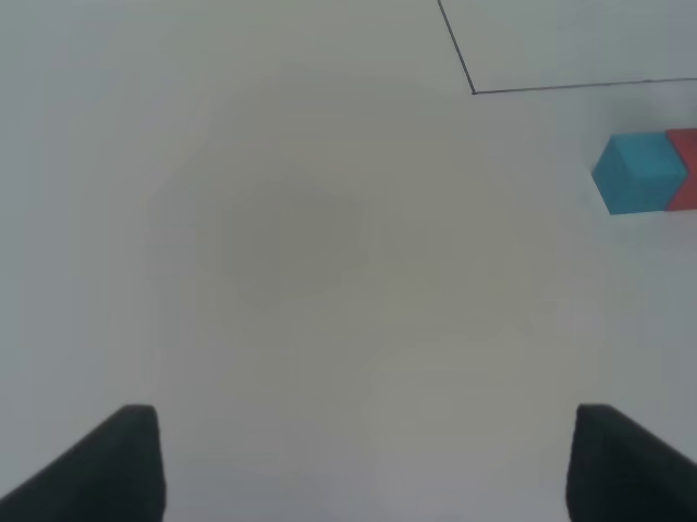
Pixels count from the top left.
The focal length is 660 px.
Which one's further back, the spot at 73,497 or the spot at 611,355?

spot at 611,355

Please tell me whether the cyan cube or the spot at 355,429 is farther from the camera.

cyan cube

